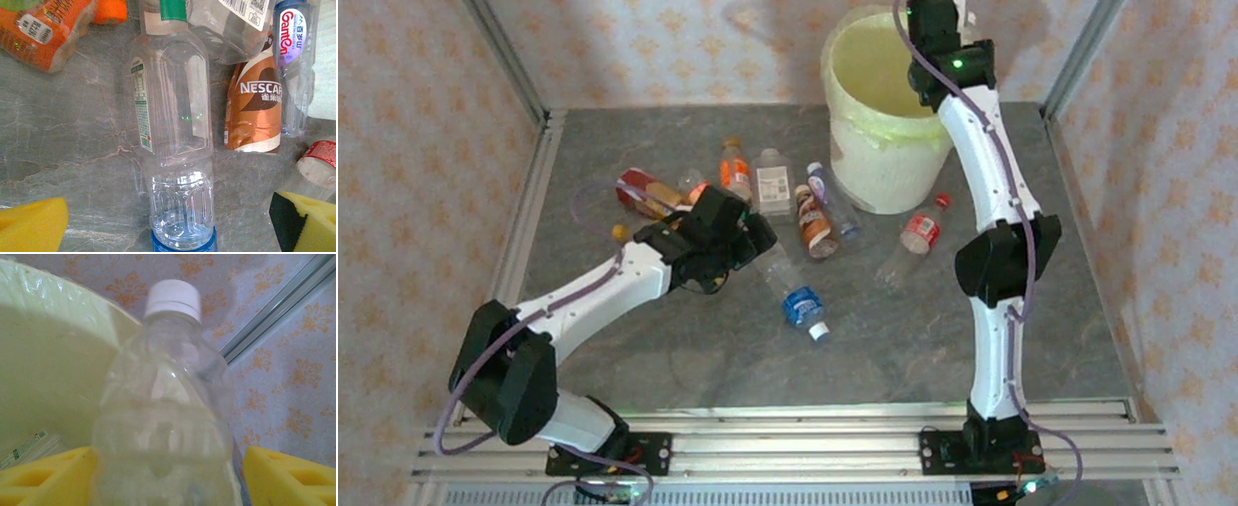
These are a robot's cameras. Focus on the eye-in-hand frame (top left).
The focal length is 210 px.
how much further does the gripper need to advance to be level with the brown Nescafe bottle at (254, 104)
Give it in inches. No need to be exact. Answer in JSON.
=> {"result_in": 5}
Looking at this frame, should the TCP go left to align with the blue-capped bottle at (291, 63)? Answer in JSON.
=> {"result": false}
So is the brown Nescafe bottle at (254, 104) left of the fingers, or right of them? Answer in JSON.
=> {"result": "right"}
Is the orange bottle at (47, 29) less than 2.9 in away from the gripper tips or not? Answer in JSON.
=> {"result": false}
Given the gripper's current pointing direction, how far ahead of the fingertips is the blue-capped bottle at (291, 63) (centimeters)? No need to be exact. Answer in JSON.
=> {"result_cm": 18}
